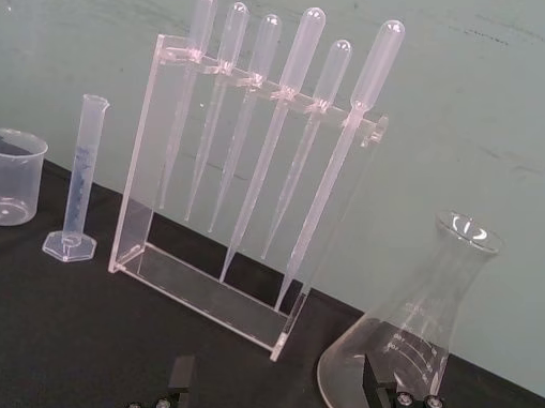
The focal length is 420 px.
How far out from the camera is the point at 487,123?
0.57 metres

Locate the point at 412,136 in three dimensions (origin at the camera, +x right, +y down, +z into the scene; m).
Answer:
(0.196, -0.094, 0.601)

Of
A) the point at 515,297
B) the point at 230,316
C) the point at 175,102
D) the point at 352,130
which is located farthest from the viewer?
the point at 515,297

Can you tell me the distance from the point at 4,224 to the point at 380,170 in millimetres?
482

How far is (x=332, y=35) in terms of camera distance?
1.949 feet

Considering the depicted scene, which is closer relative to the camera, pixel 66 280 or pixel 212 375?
pixel 212 375

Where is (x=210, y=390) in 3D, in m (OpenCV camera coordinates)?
(-0.041, 0.123, 0.272)

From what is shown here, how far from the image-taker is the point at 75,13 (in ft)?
2.29

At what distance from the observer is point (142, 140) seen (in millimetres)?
297

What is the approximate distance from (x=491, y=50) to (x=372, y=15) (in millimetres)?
158

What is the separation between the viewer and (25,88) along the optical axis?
2.554 ft

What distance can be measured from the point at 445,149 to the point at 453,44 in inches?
5.33

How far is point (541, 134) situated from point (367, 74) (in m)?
0.41

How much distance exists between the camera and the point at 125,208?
0.32 metres

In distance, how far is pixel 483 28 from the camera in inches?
21.31

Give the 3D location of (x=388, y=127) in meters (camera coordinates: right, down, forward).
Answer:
(0.163, -0.107, 0.608)

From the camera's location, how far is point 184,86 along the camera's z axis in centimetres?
29.2

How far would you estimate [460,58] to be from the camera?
1.831 ft

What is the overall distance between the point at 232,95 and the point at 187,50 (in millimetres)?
378

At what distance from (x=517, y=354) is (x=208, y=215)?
20.67 inches

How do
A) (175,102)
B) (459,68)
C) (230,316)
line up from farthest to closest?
(459,68), (230,316), (175,102)

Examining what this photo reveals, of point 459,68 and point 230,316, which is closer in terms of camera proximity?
point 230,316

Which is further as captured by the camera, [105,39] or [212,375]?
[105,39]
